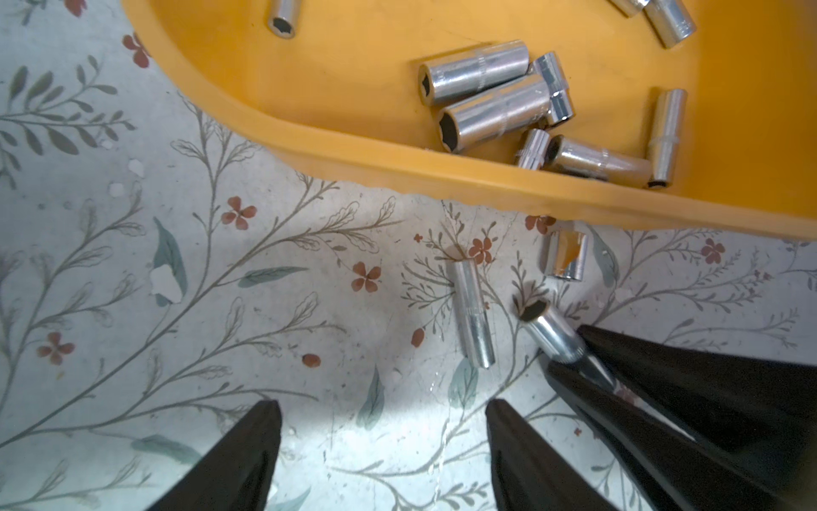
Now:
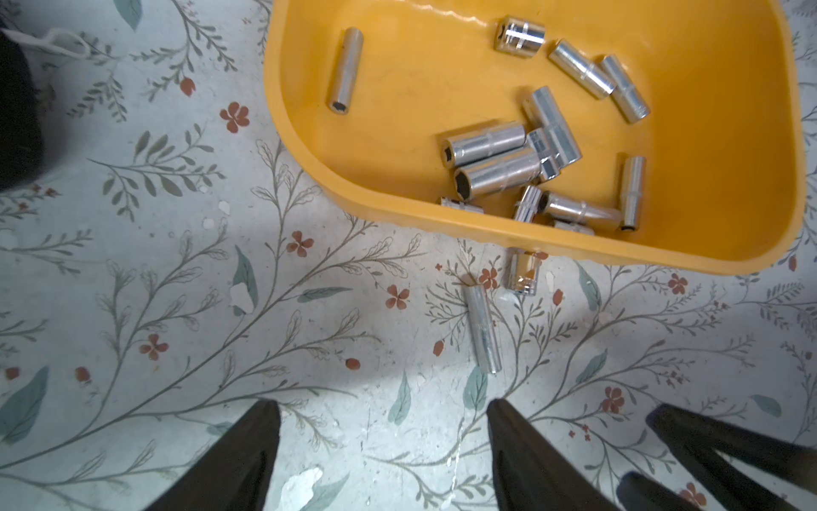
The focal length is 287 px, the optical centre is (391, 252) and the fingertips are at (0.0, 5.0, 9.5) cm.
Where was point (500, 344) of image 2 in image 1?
[494, 330]
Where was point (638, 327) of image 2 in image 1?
[662, 305]
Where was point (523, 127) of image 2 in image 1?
[526, 50]
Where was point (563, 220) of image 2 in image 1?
[578, 174]
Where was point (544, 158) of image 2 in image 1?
[554, 91]
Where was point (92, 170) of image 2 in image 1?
out of view
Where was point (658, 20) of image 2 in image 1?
out of view
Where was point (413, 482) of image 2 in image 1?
[388, 494]
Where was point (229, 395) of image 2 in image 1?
[156, 403]
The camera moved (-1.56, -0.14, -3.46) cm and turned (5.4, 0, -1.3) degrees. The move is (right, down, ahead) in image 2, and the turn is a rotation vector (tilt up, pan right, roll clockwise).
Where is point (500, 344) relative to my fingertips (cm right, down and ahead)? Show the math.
Match in image 1: (494, 330)
Lens distortion: small, but non-square pixels can throw off triangulation
Estimated depth ≈ 16.8 cm
Right of the camera ≈ 6.4 cm
Down from the camera ≈ 5.0 cm
Offset = (right, down, depth) - fingertips = (6.4, 5.0, 16.8) - (0.0, 5.0, 9.5) = (6.4, 0.0, 7.3) cm
Would the fingertips close on that exact spot? no
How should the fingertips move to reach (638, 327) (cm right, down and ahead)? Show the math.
Match in image 1: (662, 305)
Lens distortion: small
With the camera's turn undone = (662, 305) rotated by (-5.4, 0, 1.3) degrees = (667, 340)
Parallax in x = 667 - 638 = 29 px
Pixels from centre = 667 - 391 = 276 px
Depth = (focal length · move right - pixels from centre · move ahead) / parallax = (287 · (-1.56) - 276 · (-3.46)) / 29 = (-447.72 - (-954.96)) / 29 = 507.24 / 29 = 17.5 cm
Right of the camera ≈ 15.2 cm
Down from the camera ≈ 4.3 cm
Offset = (right, down, depth) - fingertips = (15.2, 4.3, 17.5) - (0.0, 5.0, 9.5) = (15.2, -0.7, 8.0) cm
Would the fingertips close on that exact spot? no
